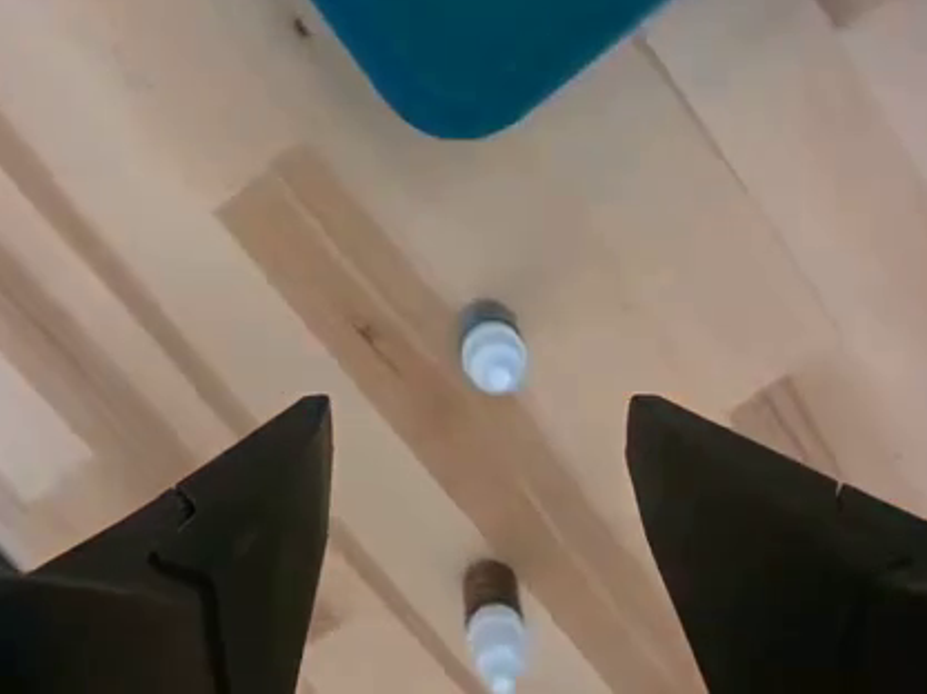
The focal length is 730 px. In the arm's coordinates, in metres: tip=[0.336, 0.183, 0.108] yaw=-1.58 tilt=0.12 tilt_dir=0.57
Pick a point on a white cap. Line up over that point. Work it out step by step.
White cap: pixel (494, 350)
Where the gripper would land: (471, 257)
Error right in the picture ≈ 0.006 m
Error up in the picture ≈ -0.017 m
Picture right, in the arm's axes = (cos(yaw), sin(yaw)) = (cos(-1.58), sin(-1.58)) = (-0.009, -1.000)
Picture up, in the arm's axes = (-sin(yaw), cos(yaw)) = (1.000, -0.009)
Move = error right × picture right + error up × picture up = 0.006 × (-0.009, -1.000) + (-0.017) × (1.000, -0.009) = (-0.017, -0.006) m
New position = tip + move = (0.336, 0.183) + (-0.017, -0.006) = (0.319, 0.177) m
Distance to move = √((-0.017)² + (-0.006)²) = 0.018 m
Lined up before the move (within 0.02 m)? 0.018 < 0.02, so yes
